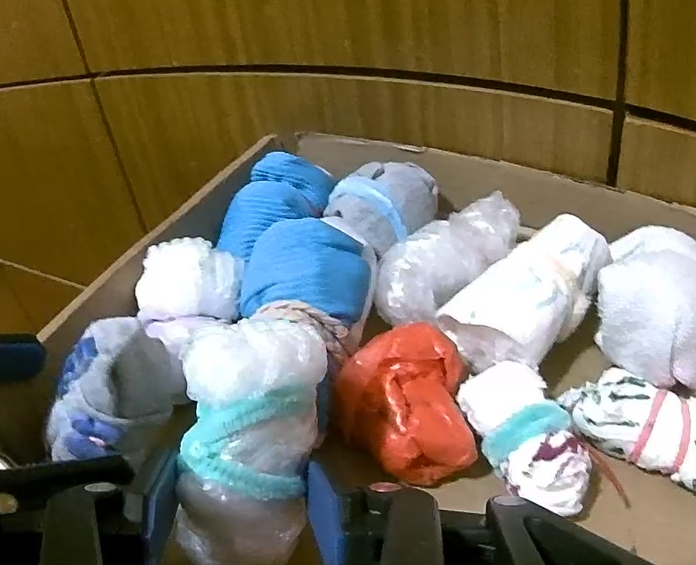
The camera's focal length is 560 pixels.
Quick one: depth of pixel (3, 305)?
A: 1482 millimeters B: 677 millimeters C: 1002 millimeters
B
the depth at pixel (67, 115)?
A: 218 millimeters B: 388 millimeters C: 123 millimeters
B
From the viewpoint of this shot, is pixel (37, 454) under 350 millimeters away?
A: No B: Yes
B
